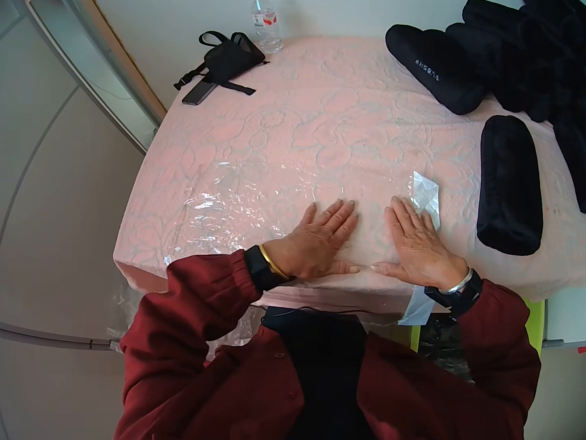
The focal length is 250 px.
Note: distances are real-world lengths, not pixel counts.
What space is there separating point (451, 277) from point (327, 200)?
0.244 m

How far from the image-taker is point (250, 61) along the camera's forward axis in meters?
0.621

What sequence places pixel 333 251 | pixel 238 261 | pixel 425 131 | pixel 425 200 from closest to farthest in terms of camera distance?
pixel 238 261 < pixel 333 251 < pixel 425 200 < pixel 425 131

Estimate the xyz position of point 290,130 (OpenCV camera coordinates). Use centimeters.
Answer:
(-0.6, -19.2, 51.0)

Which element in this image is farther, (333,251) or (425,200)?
(425,200)

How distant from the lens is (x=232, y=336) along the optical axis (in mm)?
930

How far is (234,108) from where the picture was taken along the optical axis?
22.26 inches

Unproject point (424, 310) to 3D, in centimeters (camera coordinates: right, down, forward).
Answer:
(22.5, 15.3, 35.9)

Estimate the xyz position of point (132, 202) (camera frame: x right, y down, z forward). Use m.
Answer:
(-0.378, -0.045, 0.495)

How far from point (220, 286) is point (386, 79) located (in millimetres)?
619

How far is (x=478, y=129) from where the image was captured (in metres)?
0.440

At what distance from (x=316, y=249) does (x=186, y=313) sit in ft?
0.633

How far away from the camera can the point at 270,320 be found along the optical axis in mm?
530

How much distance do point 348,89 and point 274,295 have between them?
1.727 feet

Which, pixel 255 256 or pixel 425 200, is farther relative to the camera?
pixel 425 200

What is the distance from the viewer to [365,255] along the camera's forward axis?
1.264ft

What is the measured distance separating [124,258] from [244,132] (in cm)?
38.9

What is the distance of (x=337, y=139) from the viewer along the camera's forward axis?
48.5 centimetres

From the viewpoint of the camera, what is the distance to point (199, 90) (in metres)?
0.614

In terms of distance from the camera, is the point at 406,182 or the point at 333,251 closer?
the point at 333,251

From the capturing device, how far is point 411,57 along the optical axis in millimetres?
471

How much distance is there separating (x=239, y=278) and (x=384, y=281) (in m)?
0.223

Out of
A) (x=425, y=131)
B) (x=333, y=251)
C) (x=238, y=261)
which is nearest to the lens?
(x=238, y=261)
